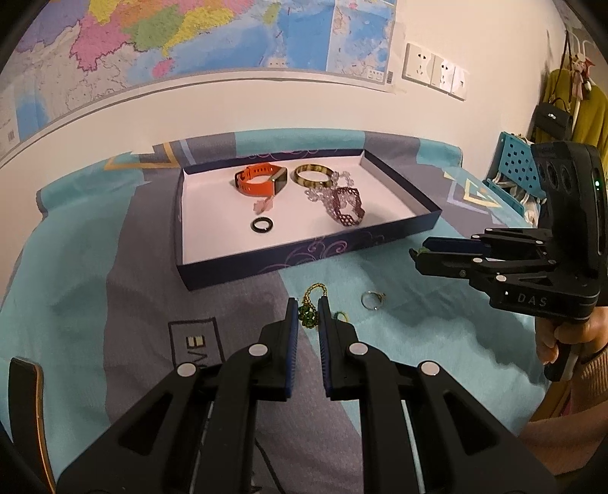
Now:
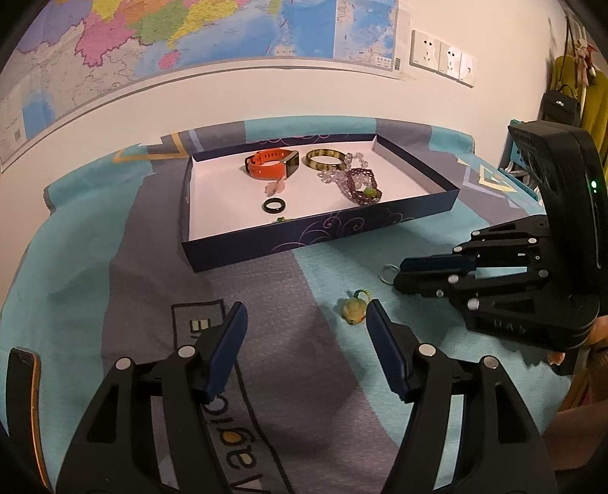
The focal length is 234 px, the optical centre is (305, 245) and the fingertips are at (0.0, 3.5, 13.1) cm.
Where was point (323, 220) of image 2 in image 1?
[308, 245]
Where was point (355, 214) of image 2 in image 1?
[338, 237]
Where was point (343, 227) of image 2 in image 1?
[326, 250]
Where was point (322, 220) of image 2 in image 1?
[307, 244]
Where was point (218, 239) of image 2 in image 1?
[210, 261]
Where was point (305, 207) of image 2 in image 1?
[292, 227]
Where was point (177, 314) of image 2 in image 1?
[174, 331]
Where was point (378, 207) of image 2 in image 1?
[360, 232]
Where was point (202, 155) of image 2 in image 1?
[193, 168]
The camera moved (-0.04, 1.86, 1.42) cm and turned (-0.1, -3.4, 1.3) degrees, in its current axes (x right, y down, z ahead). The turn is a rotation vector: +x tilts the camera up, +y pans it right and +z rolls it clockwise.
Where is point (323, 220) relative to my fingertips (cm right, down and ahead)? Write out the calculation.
Match in image 1: (308, 245)
Lens distortion: small
With the camera's turn undone = (308, 245) rotated by (0.1, 3.4, -1.3) degrees = (322, 244)
Parallax in y = 244 - 220 = 24 px
Pixels from centre = 244 - 245 = -1 px
Depth = (focal length * move down - pixels from centre * move ahead) / parallax = (234 * 1.86 - (-1) * 1.42) / 24 = (435.24 - (-1.42)) / 24 = 436.66 / 24 = 18.2 cm
Right of the camera = (x - centre x) * depth / focal length = (323 - 305) * 18.2 / 234 = 1.4 cm
Down from the camera = (y - centre y) * depth / focal length = (220 - 245) * 18.2 / 234 = -1.9 cm
From the fingertips = (right, down, depth) - fingertips = (1.4, -1.9, 18.2) - (0.0, 3.5, 13.1) = (1.4, -5.4, 5.1) cm
Is that point where the fingertips would close? no
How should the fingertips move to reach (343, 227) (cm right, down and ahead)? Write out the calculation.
Match in image 1: (326, 250)
Lens distortion: small
With the camera's turn undone = (326, 250) rotated by (0.1, 3.4, -1.3) degrees = (340, 249)
Parallax in y = 249 - 227 = 22 px
Pixels from centre = 249 - 245 = 4 px
Depth = (focal length * move down - pixels from centre * move ahead) / parallax = (234 * 1.86 - 4 * 1.42) / 22 = (435.24 - 5.68) / 22 = 429.56 / 22 = 19.5 cm
Right of the camera = (x - centre x) * depth / focal length = (343 - 305) * 19.5 / 234 = 3.2 cm
Down from the camera = (y - centre y) * depth / focal length = (227 - 245) * 19.5 / 234 = -1.5 cm
From the fingertips = (right, down, depth) - fingertips = (3.2, -1.5, 19.5) - (0.0, 3.5, 13.1) = (3.2, -5.0, 6.4) cm
Is that point where the fingertips would close? no
